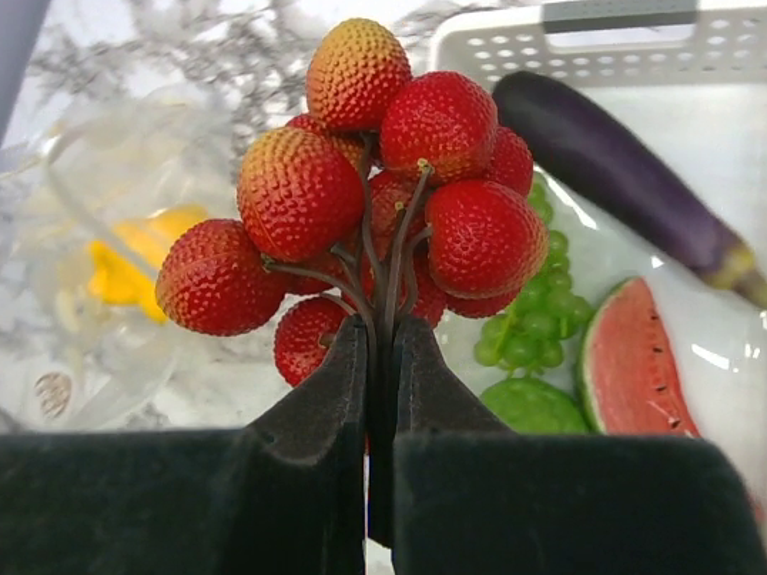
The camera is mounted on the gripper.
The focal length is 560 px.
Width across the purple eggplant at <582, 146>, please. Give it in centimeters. 4.1 cm
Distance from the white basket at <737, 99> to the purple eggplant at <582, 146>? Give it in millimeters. 106 mm
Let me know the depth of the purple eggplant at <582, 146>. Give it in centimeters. 33.0 cm
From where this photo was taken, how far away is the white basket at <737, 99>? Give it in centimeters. 34.1 cm
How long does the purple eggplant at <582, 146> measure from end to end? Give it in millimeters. 189 mm
